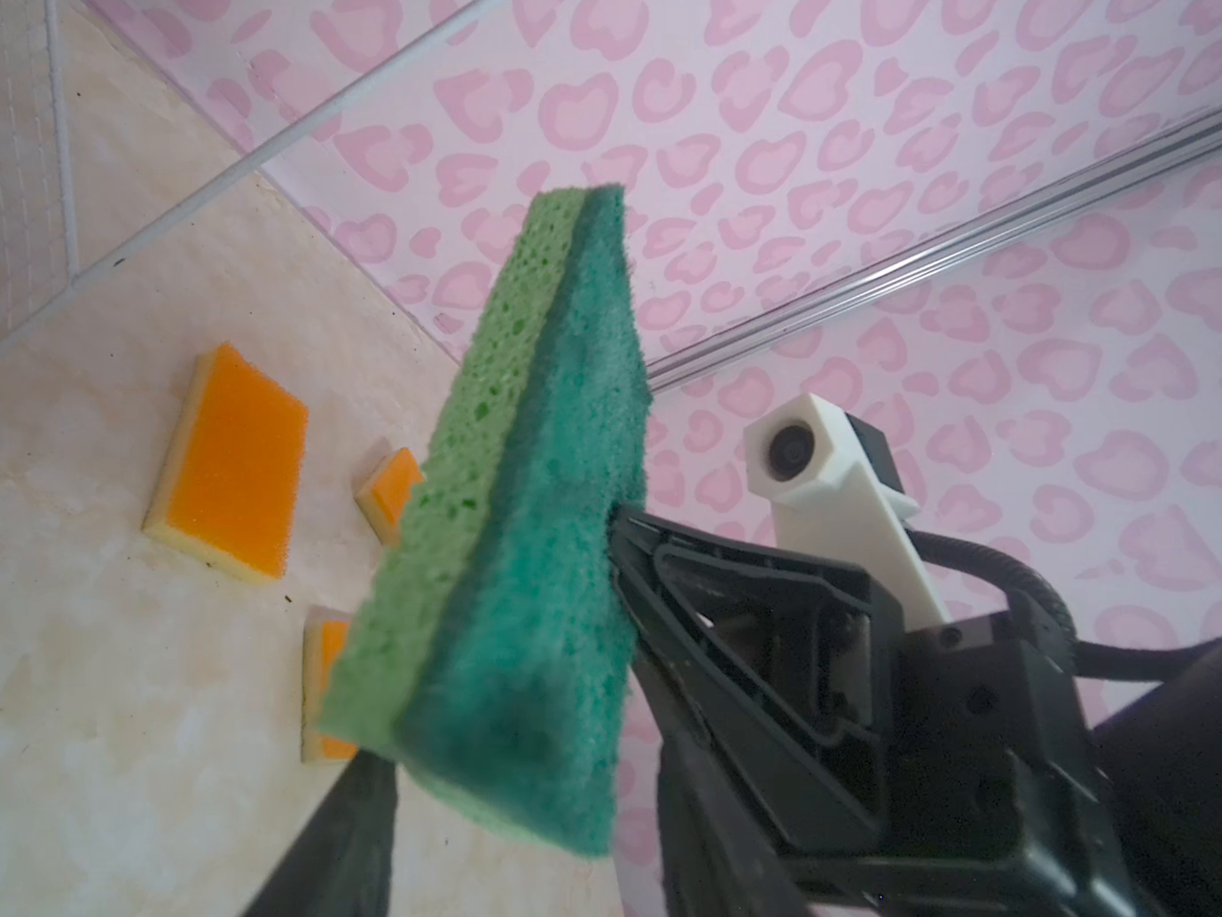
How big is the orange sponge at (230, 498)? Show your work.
Real size ≈ 11.3 cm
Edges: (209, 563), (270, 378)
Apparent size = √((270 − 209)² + (563 − 378)²) = 195 px
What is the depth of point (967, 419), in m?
0.695
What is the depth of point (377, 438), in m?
0.498
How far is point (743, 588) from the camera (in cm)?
15.7
